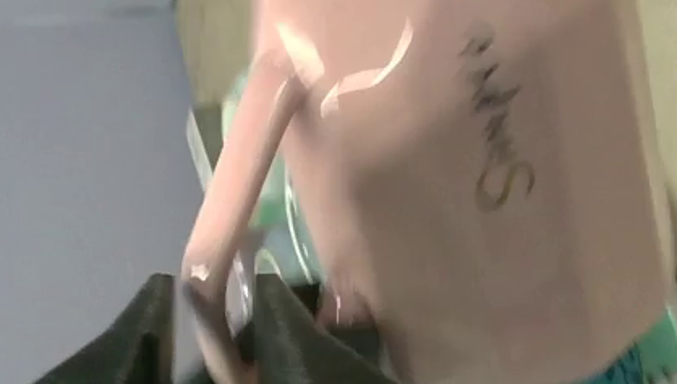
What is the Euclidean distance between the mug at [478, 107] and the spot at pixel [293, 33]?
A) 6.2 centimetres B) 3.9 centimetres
B
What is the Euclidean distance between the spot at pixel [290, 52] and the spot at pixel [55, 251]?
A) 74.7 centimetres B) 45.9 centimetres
A
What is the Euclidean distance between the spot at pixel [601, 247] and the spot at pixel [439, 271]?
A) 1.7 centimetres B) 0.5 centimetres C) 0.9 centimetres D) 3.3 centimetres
D
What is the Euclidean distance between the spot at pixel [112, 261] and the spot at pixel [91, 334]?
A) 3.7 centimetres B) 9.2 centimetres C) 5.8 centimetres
B
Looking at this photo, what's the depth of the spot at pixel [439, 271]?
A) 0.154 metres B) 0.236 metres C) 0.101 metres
A
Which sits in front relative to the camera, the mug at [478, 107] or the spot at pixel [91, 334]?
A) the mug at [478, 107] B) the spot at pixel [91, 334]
A
